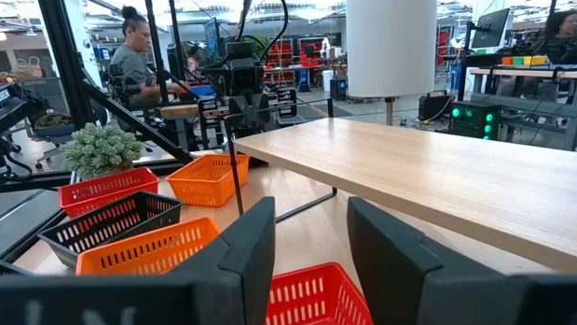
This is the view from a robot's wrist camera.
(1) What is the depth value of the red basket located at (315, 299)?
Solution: Roughly 28.7 cm
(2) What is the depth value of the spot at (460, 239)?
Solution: Roughly 41.1 cm
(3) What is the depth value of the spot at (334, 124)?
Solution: Roughly 47.7 cm
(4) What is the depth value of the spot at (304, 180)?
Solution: Roughly 65.2 cm
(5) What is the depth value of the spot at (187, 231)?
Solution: Roughly 37.1 cm
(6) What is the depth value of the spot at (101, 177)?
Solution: Roughly 56.5 cm
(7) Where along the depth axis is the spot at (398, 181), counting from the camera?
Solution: Roughly 24.9 cm
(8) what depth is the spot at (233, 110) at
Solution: Roughly 59.4 cm
